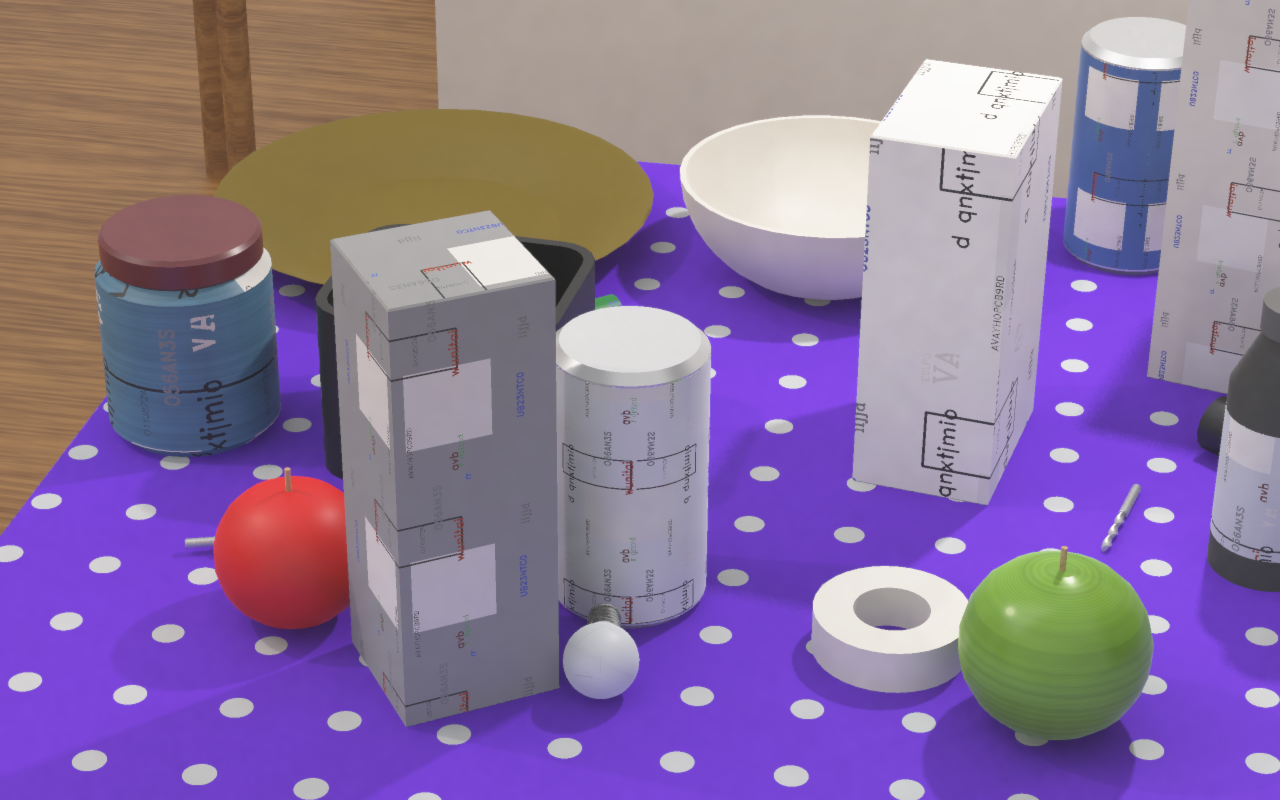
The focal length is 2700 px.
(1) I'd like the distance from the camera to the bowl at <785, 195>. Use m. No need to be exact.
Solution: Roughly 1.47 meters.
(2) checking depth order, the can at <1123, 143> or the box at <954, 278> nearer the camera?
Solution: The box.
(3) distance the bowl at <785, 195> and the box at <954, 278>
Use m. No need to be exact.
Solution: Straight line: 0.30 meters.
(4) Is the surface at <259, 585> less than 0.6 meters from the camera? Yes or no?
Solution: No
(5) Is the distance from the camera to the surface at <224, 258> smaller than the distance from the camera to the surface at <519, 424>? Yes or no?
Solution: No
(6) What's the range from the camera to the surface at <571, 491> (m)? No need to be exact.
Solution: I'd say 1.11 meters.
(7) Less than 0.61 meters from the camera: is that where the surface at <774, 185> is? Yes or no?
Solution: No
